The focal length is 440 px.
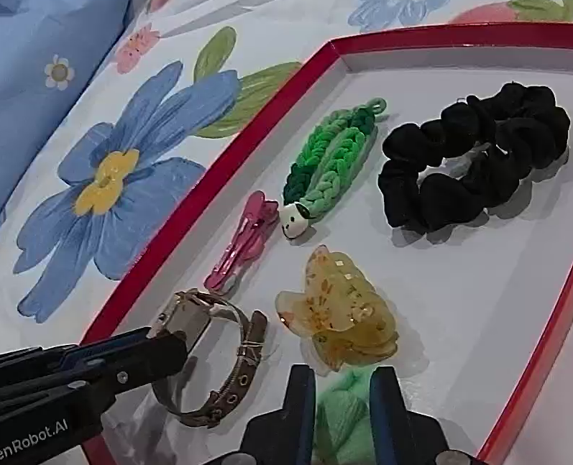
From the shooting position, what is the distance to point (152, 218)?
0.30m

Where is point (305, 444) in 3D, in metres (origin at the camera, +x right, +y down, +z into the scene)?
(0.003, 0.046, 0.089)

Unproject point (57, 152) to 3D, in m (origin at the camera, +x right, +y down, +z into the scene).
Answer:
(-0.292, -0.104, 0.502)

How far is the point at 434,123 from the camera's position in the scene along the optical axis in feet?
0.59

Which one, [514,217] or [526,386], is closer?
[526,386]

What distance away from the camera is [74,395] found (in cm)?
12.8

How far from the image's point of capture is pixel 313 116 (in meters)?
0.28

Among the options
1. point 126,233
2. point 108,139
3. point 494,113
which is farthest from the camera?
point 108,139

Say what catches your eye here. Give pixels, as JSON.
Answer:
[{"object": "mint hair tie", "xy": [341, 414]}]

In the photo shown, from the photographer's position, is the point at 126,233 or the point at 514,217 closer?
the point at 514,217

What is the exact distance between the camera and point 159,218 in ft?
0.97

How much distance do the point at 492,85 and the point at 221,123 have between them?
197 millimetres

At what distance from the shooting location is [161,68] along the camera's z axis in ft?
1.48

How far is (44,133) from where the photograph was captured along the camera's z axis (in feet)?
1.77

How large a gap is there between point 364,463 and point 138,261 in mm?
174

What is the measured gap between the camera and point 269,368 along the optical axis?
0.589 ft

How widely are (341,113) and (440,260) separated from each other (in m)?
0.12

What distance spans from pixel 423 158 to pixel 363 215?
4.1cm
